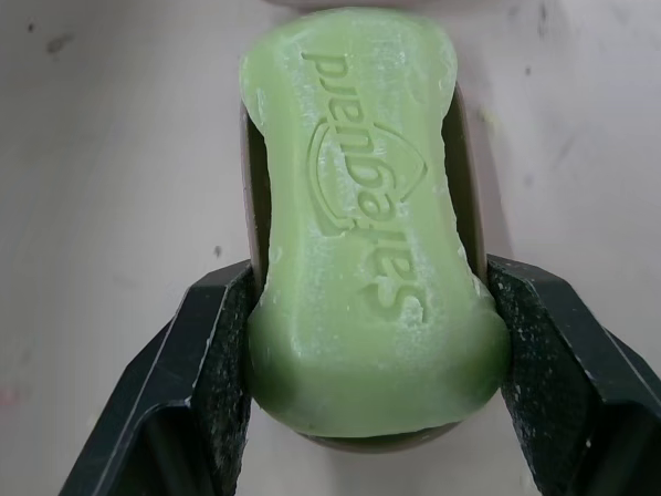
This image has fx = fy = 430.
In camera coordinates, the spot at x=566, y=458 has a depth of 64mm.
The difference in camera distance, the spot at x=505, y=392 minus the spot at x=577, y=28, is -54mm.
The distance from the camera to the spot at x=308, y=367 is 73mm.
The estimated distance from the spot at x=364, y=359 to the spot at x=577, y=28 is 132mm.
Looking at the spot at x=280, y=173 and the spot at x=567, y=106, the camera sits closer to the spot at x=280, y=173.
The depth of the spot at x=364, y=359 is 73mm.
